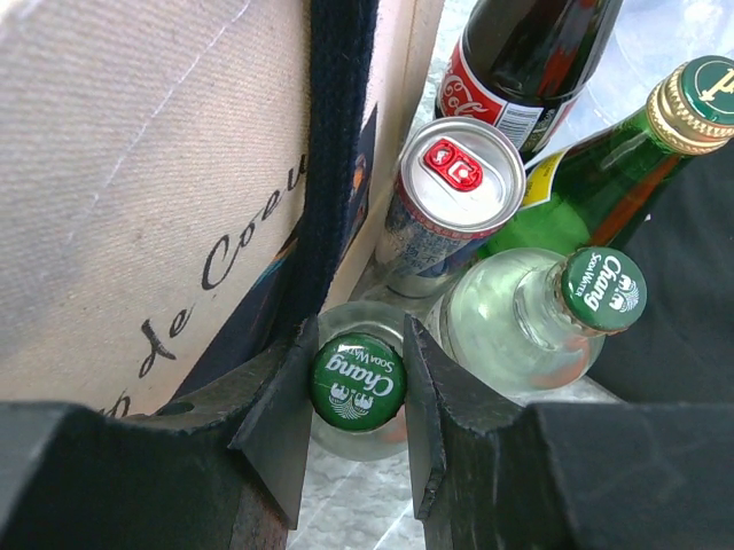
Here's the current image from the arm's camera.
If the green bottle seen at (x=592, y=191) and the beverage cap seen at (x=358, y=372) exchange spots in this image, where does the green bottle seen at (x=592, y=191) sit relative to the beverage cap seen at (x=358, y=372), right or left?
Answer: left
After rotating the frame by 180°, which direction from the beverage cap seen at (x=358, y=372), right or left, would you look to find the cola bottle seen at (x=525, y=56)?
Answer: left
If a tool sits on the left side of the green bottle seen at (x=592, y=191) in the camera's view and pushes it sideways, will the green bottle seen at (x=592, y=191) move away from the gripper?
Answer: yes
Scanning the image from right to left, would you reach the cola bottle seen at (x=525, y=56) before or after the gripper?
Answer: before
